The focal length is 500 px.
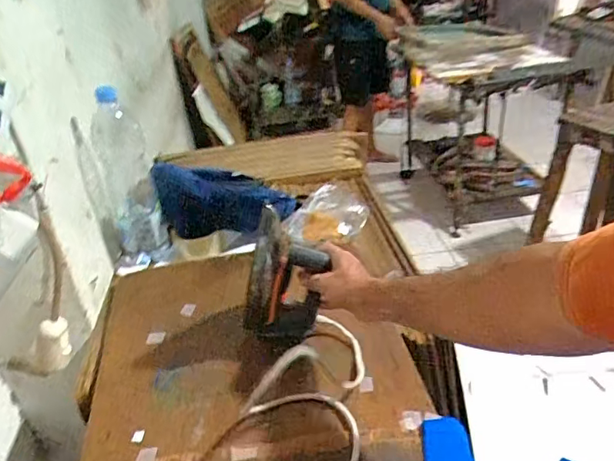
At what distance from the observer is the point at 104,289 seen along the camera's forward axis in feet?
2.99

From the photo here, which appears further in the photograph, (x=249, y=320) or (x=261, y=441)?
(x=249, y=320)

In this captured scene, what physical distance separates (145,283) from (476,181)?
1.97m

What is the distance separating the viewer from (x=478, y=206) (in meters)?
2.51

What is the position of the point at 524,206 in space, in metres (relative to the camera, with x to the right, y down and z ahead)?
(1.121, -0.125, 2.577)

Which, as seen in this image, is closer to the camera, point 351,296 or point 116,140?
point 351,296

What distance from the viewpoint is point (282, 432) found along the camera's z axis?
62.7 centimetres

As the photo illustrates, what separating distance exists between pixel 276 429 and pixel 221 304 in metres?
0.27

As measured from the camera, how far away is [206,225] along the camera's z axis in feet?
3.26

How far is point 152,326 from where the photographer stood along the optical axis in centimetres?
82.0

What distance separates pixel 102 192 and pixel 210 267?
0.845 feet

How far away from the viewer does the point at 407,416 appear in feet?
2.09

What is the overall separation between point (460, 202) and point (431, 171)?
240 millimetres

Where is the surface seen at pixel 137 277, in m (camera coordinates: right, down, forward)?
(-0.315, 0.087, 0.928)

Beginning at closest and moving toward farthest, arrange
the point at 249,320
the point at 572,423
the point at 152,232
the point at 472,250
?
the point at 249,320 → the point at 152,232 → the point at 572,423 → the point at 472,250

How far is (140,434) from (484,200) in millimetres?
2185

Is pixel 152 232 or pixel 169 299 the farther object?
pixel 152 232

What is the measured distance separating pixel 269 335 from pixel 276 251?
0.14m

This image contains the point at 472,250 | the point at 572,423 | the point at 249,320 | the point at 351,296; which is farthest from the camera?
the point at 472,250

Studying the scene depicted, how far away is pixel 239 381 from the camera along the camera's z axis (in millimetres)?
706

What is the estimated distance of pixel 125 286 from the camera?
910 millimetres

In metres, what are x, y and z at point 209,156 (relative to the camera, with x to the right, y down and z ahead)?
(-0.303, -0.230, 1.549)

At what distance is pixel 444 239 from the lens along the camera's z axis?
2576mm
